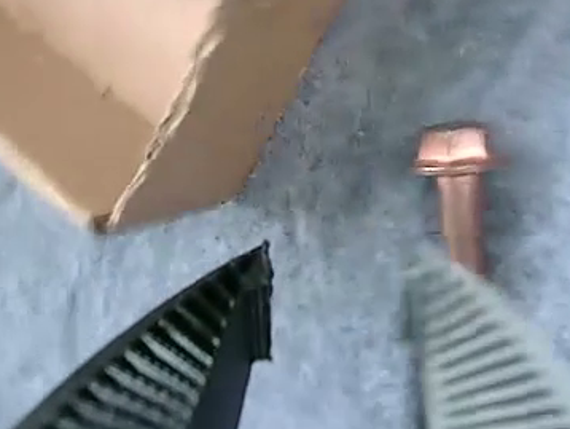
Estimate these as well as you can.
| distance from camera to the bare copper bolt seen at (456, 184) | 15.2 cm |
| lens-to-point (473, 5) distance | 15.1 cm |
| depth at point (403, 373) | 17.1 cm |
